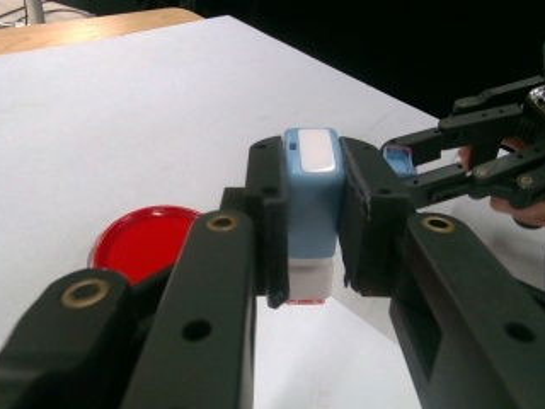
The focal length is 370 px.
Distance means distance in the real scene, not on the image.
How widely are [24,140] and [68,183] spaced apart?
5.6 cm

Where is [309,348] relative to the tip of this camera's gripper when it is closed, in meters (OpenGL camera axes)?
(0.012, -0.083, -0.094)

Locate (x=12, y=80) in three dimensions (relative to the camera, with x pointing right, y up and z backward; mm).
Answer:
(-219, 104, -317)

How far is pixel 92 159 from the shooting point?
27.2 cm

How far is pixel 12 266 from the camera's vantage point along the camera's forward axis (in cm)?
19.9

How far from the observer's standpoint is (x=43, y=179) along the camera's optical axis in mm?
247

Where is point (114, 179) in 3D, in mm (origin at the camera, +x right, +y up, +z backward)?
(-110, 17, -262)

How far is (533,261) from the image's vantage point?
0.302 meters

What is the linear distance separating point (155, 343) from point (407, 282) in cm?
5.2

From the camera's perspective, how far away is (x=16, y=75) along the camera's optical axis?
0.323 m

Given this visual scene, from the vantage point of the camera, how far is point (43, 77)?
332 millimetres

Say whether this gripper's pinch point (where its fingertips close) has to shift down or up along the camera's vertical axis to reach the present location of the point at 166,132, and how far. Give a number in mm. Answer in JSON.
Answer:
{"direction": "up", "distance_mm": 57}

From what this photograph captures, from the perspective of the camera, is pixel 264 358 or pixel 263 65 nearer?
pixel 264 358

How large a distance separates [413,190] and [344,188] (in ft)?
0.410

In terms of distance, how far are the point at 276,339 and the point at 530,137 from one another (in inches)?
7.74

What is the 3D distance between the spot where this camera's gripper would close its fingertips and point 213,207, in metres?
0.164

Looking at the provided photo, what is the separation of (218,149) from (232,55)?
0.663 ft

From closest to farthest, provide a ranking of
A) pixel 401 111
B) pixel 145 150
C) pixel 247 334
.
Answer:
pixel 247 334
pixel 145 150
pixel 401 111

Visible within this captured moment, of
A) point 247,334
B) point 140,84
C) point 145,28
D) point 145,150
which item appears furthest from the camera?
point 145,28

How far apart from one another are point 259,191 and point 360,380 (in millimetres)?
155

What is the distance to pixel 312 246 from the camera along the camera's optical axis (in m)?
0.107

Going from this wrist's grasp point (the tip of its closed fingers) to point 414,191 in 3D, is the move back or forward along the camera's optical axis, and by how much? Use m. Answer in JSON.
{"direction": "forward", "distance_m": 0.099}

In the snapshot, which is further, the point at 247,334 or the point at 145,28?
the point at 145,28

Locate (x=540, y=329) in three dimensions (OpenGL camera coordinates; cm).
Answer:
(3.8, -1.8, -5.1)

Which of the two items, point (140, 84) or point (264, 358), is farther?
point (140, 84)

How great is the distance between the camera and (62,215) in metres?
0.229

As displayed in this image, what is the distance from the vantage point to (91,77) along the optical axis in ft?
1.143
